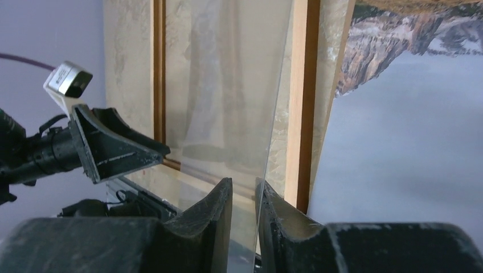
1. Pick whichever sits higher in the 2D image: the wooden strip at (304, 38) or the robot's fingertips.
the wooden strip at (304, 38)
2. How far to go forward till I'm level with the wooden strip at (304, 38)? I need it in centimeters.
13.5cm
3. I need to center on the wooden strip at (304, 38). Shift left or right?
right
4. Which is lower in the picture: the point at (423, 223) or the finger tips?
the point at (423, 223)
